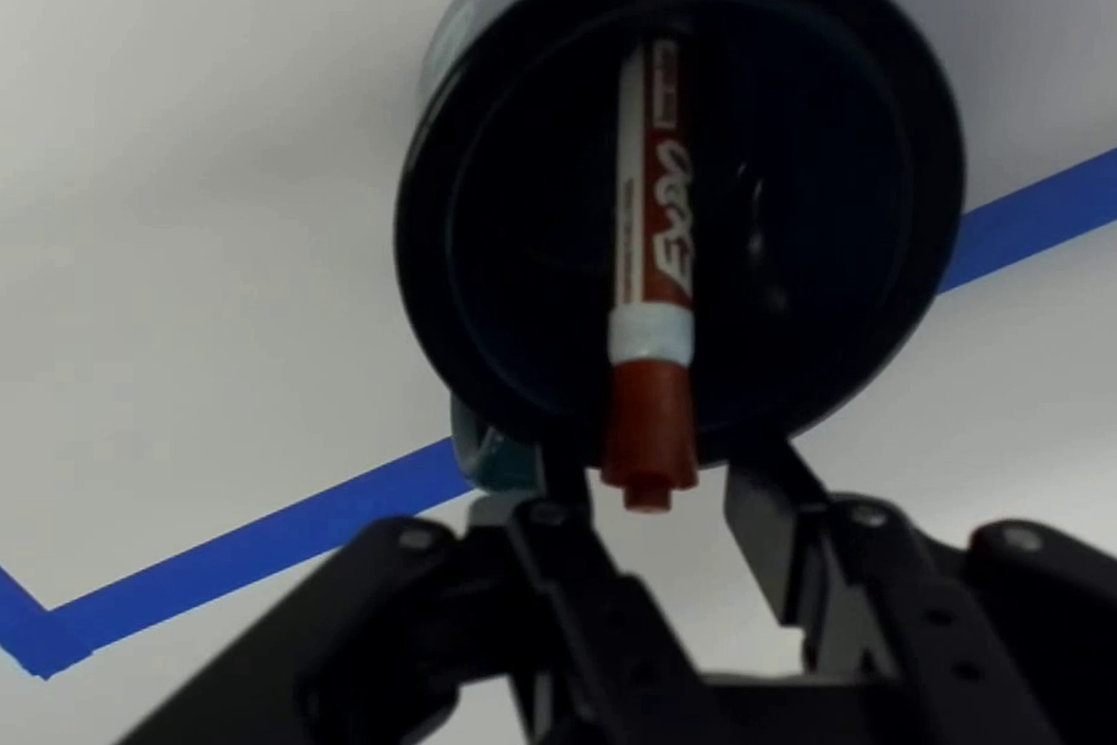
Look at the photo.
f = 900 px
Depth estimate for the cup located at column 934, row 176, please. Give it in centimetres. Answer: Roughly 16 centimetres.
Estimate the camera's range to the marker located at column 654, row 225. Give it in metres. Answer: Roughly 0.18 metres.
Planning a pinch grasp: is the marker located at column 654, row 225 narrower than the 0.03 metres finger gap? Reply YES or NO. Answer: YES.
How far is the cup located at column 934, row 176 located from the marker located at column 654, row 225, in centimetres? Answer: Roughly 5 centimetres.
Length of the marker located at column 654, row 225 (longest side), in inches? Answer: Roughly 4 inches.
